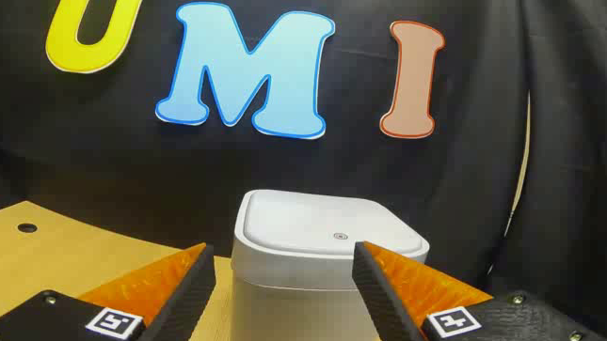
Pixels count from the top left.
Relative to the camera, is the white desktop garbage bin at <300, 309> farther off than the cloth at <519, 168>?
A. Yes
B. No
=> B
